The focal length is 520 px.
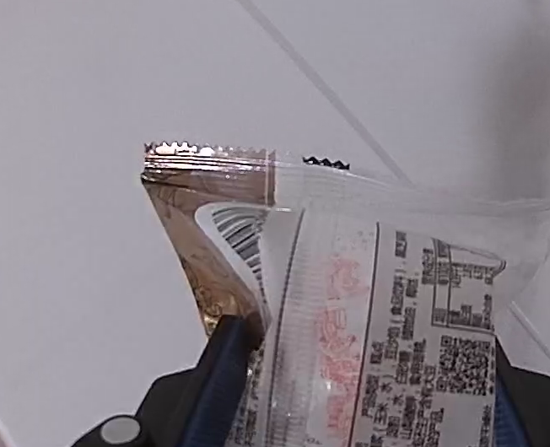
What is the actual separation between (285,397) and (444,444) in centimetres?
3.7

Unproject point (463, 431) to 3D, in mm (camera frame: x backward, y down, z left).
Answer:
(-104, 47, -41)

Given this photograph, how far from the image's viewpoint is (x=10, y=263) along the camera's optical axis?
0.230 meters

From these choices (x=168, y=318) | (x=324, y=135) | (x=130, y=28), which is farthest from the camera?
(x=130, y=28)

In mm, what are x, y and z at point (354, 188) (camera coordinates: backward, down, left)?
(-129, -9, -20)

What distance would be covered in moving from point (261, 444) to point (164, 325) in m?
0.121

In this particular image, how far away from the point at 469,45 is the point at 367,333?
0.218 m

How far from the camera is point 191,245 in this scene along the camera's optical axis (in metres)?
0.120

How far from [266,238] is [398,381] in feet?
0.145

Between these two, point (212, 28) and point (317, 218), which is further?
point (212, 28)

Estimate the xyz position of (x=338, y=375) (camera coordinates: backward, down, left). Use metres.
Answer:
(-0.108, 0.033, -0.013)

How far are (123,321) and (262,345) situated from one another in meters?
0.126

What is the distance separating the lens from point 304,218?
12.4 cm

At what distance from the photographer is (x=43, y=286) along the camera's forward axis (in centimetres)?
22.5

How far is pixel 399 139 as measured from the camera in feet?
0.801

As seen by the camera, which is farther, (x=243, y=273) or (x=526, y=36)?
(x=526, y=36)

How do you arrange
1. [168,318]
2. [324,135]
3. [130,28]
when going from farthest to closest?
[130,28], [324,135], [168,318]

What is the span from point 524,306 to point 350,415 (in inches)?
5.63

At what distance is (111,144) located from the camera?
249mm

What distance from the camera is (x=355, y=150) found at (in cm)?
24.3

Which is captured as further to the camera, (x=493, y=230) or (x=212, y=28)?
(x=212, y=28)

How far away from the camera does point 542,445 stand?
0.070 meters

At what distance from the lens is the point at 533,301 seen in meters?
0.212
